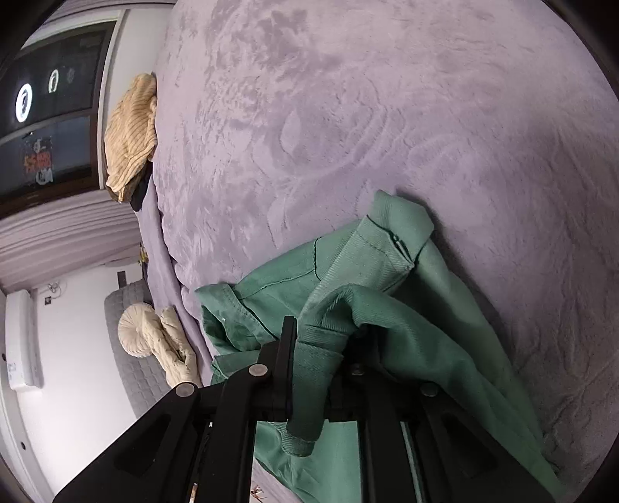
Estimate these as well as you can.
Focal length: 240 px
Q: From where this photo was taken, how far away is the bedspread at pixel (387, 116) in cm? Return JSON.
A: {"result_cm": 8.8}
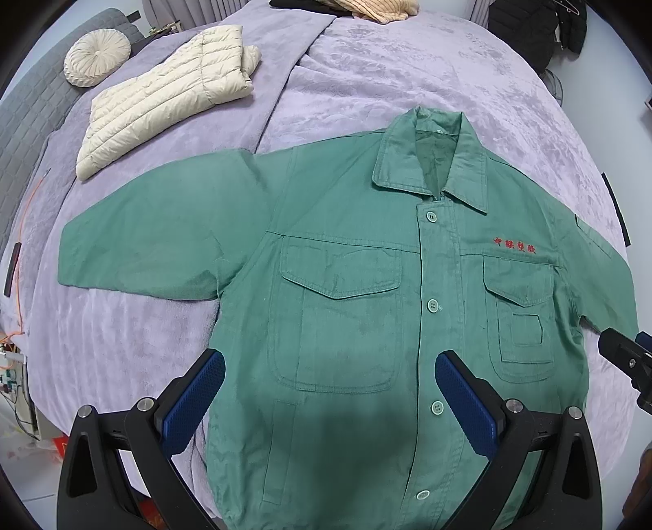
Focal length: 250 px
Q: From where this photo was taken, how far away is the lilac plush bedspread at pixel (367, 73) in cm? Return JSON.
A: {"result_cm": 39.7}
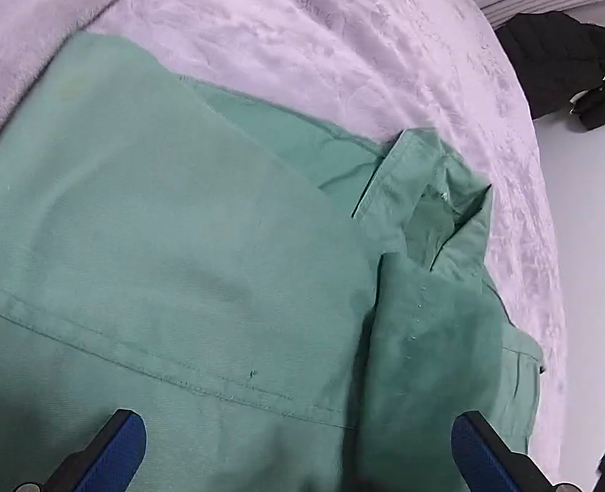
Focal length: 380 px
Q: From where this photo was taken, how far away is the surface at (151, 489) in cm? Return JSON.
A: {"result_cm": 10.5}
